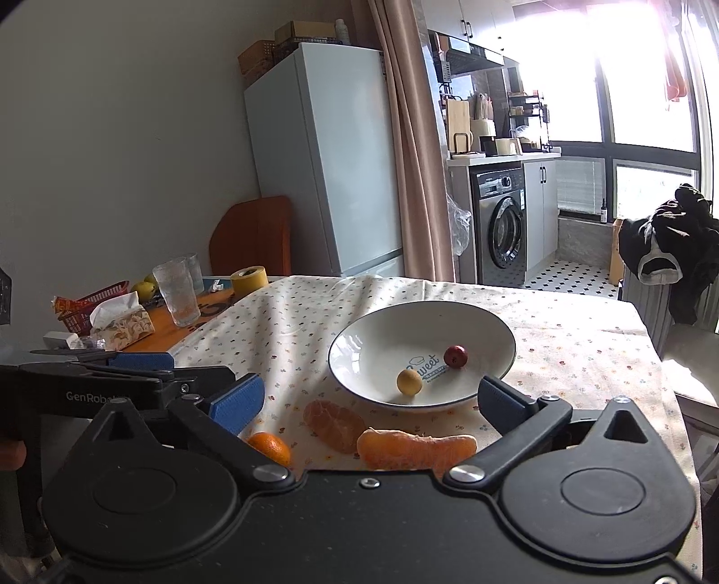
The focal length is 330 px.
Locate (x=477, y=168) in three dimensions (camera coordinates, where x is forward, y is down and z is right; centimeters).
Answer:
(163.3, -68.4, 58.2)

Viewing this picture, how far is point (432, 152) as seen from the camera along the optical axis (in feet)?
4.237

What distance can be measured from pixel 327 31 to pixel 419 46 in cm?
38.8

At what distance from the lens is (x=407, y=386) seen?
32.2cm

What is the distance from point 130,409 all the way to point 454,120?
1.861 m

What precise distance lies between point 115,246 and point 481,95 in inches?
106.32

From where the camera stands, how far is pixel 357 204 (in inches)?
47.44

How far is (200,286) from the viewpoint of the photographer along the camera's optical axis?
30.62 inches

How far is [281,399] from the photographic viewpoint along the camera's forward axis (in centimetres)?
36.1

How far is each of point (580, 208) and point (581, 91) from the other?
39.39 inches

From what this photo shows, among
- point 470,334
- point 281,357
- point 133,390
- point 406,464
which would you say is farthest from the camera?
point 281,357

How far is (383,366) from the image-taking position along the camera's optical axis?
1.268 ft

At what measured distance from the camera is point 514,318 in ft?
1.470

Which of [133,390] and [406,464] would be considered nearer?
[133,390]

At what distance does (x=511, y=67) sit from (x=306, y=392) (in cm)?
310.2

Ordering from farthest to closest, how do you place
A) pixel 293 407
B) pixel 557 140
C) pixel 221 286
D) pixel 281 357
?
pixel 557 140, pixel 221 286, pixel 281 357, pixel 293 407

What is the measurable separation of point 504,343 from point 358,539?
1.112 feet

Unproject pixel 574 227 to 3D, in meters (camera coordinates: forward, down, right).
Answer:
(2.330, -0.559, 1.686)

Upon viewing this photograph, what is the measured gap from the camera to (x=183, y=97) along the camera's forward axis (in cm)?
110.6

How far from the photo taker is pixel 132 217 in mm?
1102

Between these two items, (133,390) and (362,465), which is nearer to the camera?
(133,390)

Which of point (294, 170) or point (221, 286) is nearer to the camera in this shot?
point (221, 286)

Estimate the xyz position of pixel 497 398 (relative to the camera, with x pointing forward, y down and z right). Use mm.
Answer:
(114, 38, 48)
